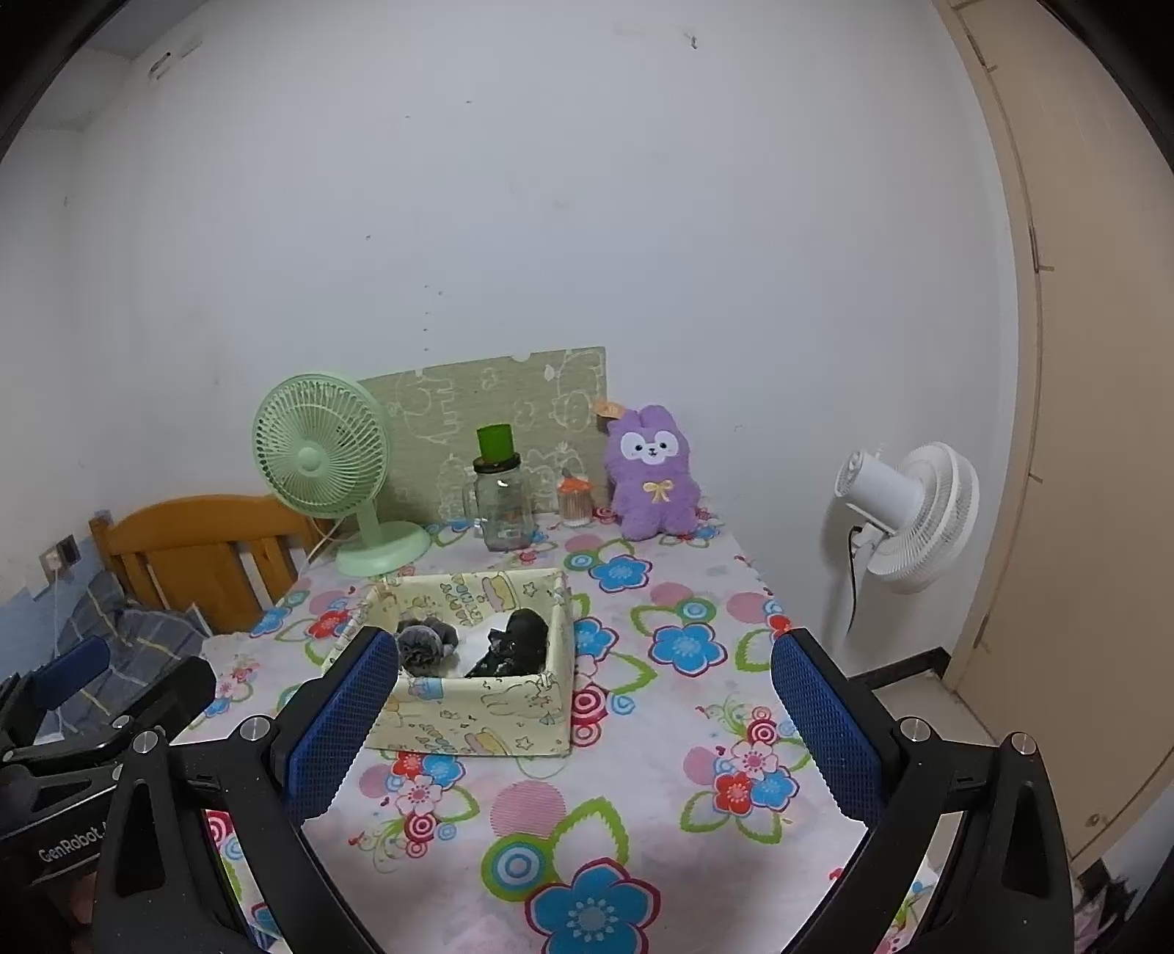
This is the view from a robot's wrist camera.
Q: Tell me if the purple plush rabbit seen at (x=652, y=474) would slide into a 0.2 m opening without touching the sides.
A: yep
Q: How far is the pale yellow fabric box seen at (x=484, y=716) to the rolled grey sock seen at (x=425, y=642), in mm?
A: 80 mm
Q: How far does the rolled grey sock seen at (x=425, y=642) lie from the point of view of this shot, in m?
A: 0.342 m
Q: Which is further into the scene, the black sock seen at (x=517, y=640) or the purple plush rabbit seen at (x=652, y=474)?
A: the purple plush rabbit
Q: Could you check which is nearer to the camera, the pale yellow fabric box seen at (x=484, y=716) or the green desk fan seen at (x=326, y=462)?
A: the pale yellow fabric box
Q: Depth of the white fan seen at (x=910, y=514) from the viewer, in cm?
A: 63.6 cm
